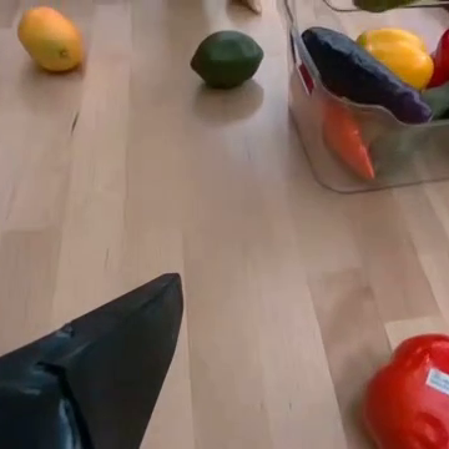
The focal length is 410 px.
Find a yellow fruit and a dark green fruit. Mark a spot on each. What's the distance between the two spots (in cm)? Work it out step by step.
Yellow fruit: at (50, 38), depth ≈ 40.7 cm
Dark green fruit: at (227, 56), depth ≈ 40.5 cm
Gap across the image ≈ 18.2 cm
Depth gap = 40.7 - 40.5 = 0.2 cm
Distance = sqrt(gap across the image^2 + depth gap^2) = sqrt(18.2^2 + 0.2^2) = 18.2 cm
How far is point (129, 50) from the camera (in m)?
0.47
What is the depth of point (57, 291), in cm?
29.6
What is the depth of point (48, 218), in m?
0.33
